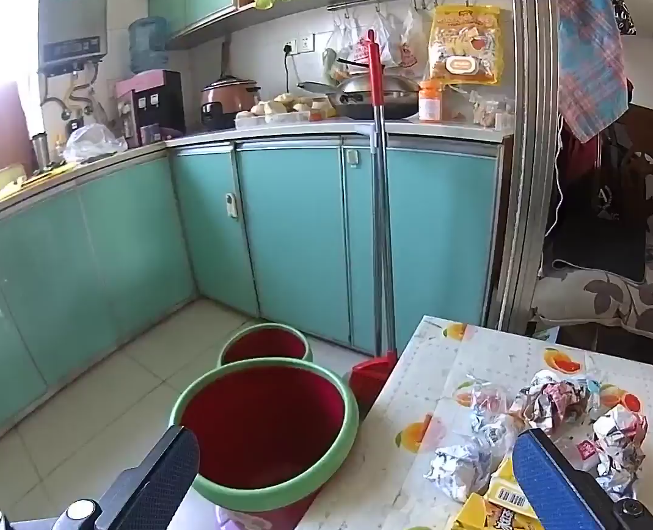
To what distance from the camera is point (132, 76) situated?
157.1 cm

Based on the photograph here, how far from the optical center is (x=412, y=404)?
0.48m

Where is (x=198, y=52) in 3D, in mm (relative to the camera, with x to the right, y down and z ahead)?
(-760, -1265, 1860)

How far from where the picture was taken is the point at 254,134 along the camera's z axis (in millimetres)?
1129

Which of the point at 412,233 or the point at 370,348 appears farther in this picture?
the point at 370,348

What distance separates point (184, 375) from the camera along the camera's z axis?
1249mm

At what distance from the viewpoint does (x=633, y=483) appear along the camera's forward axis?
10.02 inches

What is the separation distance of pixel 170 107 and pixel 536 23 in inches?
66.07

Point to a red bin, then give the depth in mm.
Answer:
(263, 422), 575 mm

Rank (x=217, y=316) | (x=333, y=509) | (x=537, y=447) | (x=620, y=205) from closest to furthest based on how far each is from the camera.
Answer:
(x=537, y=447), (x=333, y=509), (x=620, y=205), (x=217, y=316)

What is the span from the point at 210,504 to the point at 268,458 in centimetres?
37.5

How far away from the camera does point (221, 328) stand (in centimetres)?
150.9

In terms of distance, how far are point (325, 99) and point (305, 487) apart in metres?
1.34

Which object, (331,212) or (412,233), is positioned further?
(331,212)

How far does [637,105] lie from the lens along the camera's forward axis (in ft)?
2.71

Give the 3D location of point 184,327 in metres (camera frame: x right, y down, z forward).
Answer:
(-0.619, 0.257, 1.533)

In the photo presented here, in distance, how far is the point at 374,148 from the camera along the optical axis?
80.2 cm

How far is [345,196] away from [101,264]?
979 millimetres
